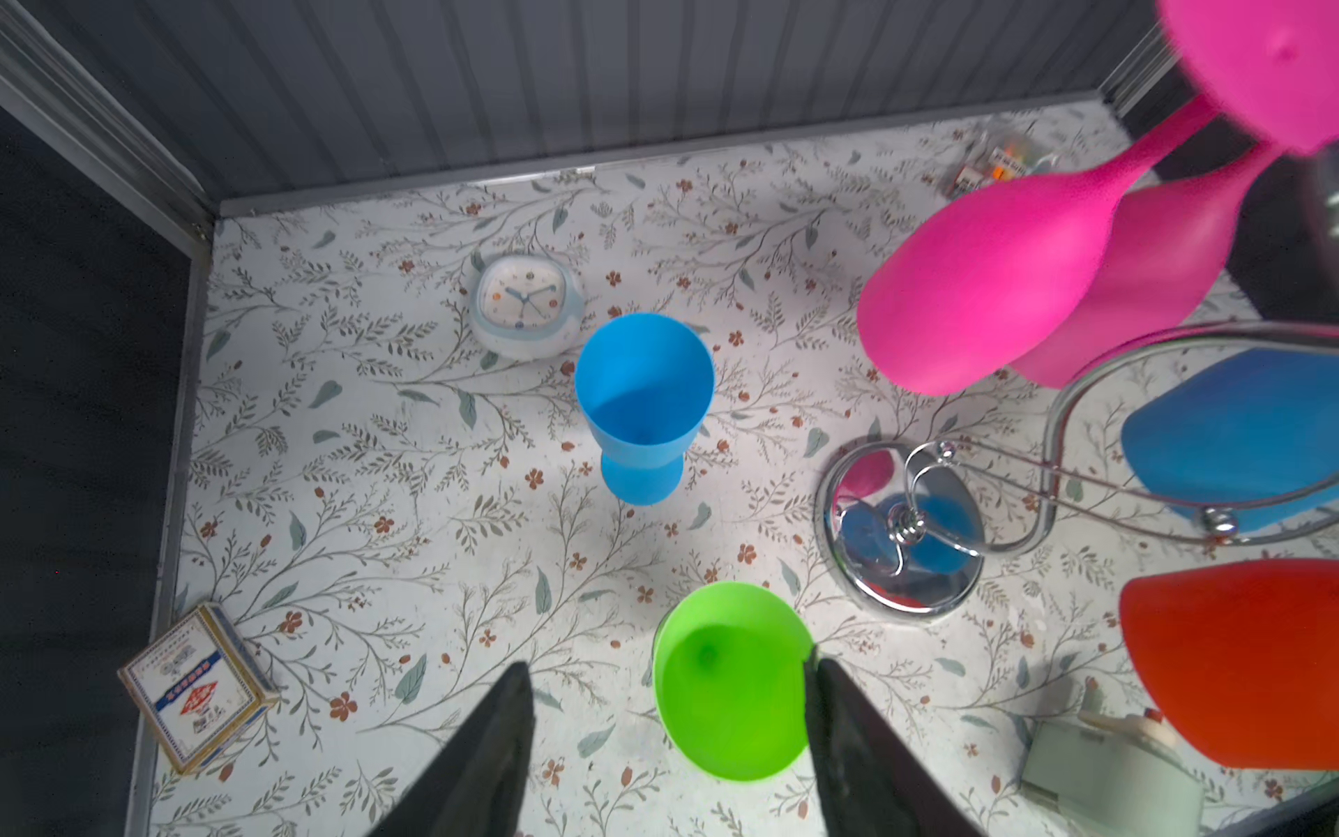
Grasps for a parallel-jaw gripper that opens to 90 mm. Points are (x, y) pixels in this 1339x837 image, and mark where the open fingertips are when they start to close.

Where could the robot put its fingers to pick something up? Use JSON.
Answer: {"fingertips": [[589, 458], [723, 411]]}

